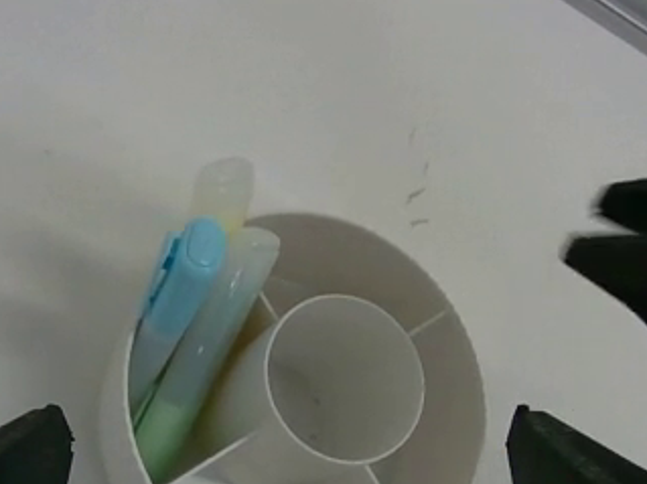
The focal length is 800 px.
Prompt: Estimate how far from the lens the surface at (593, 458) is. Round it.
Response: 11cm

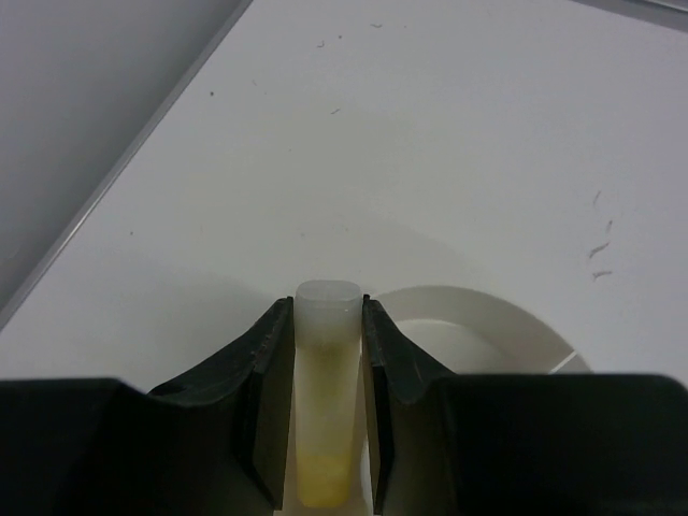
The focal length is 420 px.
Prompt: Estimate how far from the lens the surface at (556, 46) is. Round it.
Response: 35cm

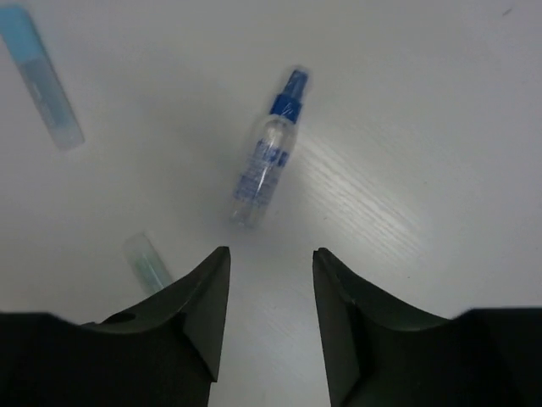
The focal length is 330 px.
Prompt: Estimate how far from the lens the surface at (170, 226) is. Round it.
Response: 29cm

